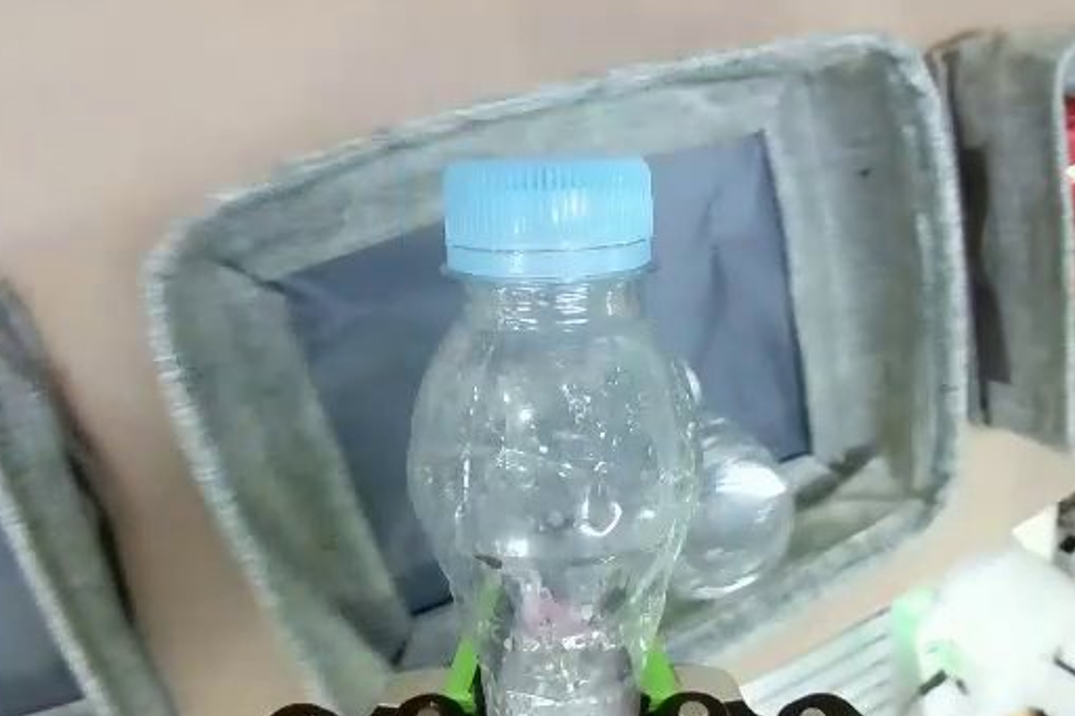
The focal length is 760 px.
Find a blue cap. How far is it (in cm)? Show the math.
Position in the image: (555, 219)
Opposite edges: (446, 220), (652, 217)
Apparent size = √((652 - 446)² + (220 - 217)²) = 206 px
Actual size ≈ 2.8 cm
Depth = focal length × actual size / apparent size = 760 × 2.8 / 206 = 10.3 cm
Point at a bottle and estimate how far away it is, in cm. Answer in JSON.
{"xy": [555, 450], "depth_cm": 9.8}
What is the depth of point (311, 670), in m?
0.232
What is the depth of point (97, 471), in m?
0.276
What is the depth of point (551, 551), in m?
0.098
